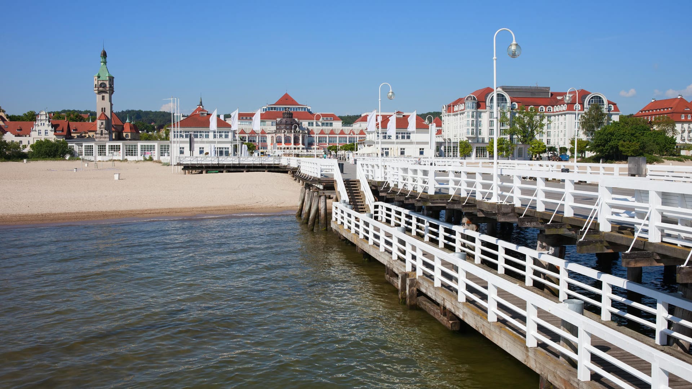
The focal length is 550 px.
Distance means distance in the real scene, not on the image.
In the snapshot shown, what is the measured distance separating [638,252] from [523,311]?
185 cm

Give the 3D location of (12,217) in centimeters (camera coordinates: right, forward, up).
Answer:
(-1737, 2861, -119)

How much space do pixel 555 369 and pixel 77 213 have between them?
94.1 feet

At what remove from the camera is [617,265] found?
1872 centimetres

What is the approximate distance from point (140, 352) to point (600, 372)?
839 cm

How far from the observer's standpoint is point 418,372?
980 cm

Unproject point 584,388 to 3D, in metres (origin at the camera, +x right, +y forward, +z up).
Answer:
(2.87, 6.61, -2.34)

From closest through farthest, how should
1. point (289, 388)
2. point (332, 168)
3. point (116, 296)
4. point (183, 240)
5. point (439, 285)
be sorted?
point (289, 388)
point (439, 285)
point (116, 296)
point (183, 240)
point (332, 168)

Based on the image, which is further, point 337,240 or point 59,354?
point 337,240

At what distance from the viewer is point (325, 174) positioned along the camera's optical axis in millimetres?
36969

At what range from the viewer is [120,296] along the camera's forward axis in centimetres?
1472

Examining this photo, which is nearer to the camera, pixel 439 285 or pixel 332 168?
pixel 439 285

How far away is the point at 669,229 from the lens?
8.52m

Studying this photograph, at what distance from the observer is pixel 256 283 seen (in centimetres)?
1609

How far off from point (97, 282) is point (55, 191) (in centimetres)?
2548

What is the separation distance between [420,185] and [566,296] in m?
7.58

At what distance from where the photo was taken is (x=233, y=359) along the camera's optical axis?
1050cm

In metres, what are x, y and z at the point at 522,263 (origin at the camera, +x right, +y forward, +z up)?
(3.55, 11.02, -1.38)

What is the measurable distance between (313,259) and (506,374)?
11.1 m

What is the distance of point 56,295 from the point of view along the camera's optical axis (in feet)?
48.4

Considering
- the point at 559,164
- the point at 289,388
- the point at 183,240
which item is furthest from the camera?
the point at 559,164

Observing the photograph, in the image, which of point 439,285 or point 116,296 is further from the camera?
point 116,296

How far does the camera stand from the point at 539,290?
10781 mm
